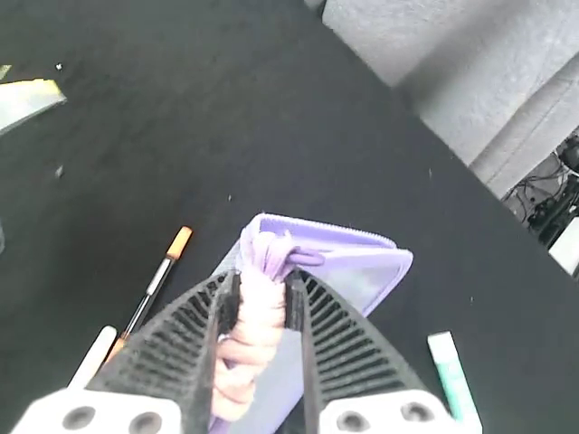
**Now find how far the point at column 89, row 89 is from the point at column 218, row 107. Answer in cm. Reply in plain English.**
The distance from the point at column 218, row 107 to the point at column 89, row 89 is 11.0 cm.

**Estimate how far from the lens the point at column 56, row 212 is. Answer in cm. Reply in plain English.**
Measured from the camera, the point at column 56, row 212 is 31.2 cm away.

**I need to know which is nearer the camera, the point at column 323, row 16 or the point at column 177, row 146. Reply in plain English.**
Of the point at column 323, row 16 and the point at column 177, row 146, the shallower in depth is the point at column 177, row 146.

**Need depth of the point at column 156, row 51 from the camera. Answer in cm. Reply in plain English.**
The point at column 156, row 51 is at a depth of 38.0 cm.

**i need the depth for the point at column 143, row 289
Answer in cm. Reply in plain English.**
The scene depth at the point at column 143, row 289 is 31.3 cm.

**Tell me the distance from the camera to the point at column 89, row 89. Answer in cm. Reply in plain English.**
The range from the camera to the point at column 89, row 89 is 35.3 cm.

**Estimate how far the point at column 143, row 289 lies from the point at column 177, row 146 in the physical scene. Answer in cm. Reply in plain English.**
The actual distance between the point at column 177, row 146 and the point at column 143, row 289 is close to 12.6 cm.

**Depth to the point at column 218, row 107, please. Answer in cm. Reply in plain English.**
Seen from the camera, the point at column 218, row 107 lies at a depth of 37.8 cm.

